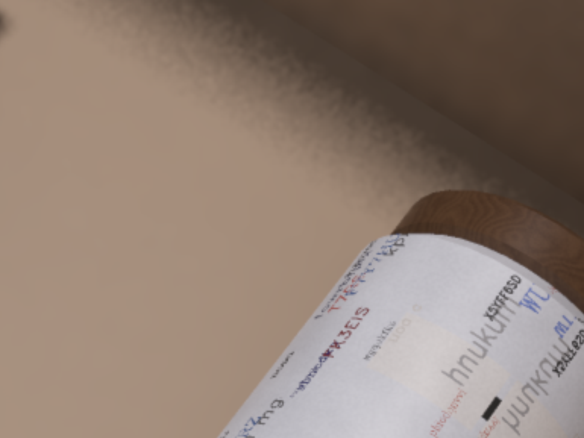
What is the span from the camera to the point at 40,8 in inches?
25.13

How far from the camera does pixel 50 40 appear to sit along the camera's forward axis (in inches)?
24.95

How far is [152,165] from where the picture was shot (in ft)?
2.032

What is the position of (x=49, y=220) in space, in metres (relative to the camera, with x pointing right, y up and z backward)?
(-0.064, 0.000, -0.608)

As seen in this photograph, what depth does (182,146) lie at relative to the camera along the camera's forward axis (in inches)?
24.53

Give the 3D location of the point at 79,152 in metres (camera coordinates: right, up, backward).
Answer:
(-0.056, 0.018, -0.619)

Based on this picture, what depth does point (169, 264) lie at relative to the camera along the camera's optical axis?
606mm

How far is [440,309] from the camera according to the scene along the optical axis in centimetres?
52.4

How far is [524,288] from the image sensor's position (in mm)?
528

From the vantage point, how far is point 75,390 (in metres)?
0.586

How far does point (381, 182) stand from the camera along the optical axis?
0.625 meters
